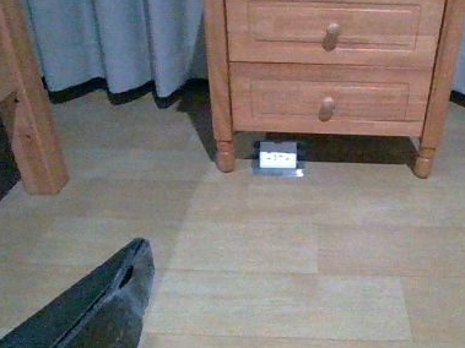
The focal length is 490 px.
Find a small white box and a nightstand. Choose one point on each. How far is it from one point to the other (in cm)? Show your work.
Small white box: pixel (275, 156), depth ≈ 104.1 cm
Nightstand: pixel (335, 4), depth ≈ 84.0 cm
Offset across the image ≈ 28.4 cm
Depth offset = 104.1 - 84.0 = 20.1 cm
Total distance = sqrt(offset across the image^2 + depth offset^2) = sqrt(28.4^2 + 20.1^2) = 34.8 cm
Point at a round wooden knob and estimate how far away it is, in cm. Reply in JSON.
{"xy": [328, 107], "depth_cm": 93.3}
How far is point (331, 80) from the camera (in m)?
0.911
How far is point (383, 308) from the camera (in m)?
0.735
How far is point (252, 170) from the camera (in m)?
1.038
